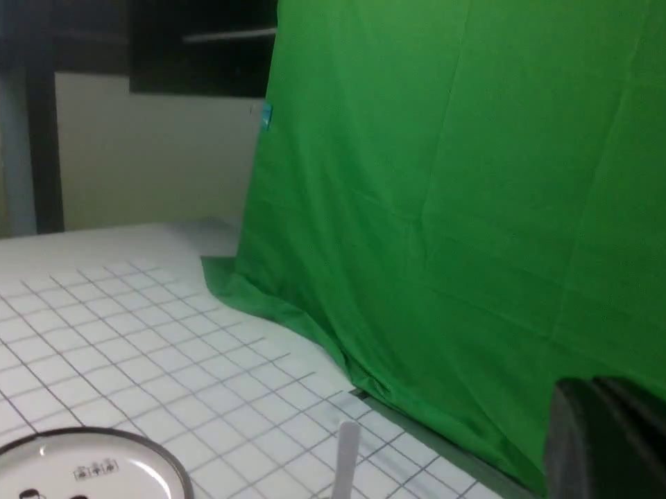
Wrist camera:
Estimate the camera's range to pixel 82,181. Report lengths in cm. About 167.4 centimetres
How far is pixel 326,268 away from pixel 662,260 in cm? About 42.6 centimetres
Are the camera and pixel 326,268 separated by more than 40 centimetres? Yes
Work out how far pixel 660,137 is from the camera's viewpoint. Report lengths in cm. About 56.2 centimetres
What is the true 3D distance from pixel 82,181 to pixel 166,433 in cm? About 119.0 centimetres
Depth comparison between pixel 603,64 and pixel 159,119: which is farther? Pixel 159,119
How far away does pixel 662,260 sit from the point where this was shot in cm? About 56.8 centimetres
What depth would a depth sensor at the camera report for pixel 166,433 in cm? About 64.6 centimetres
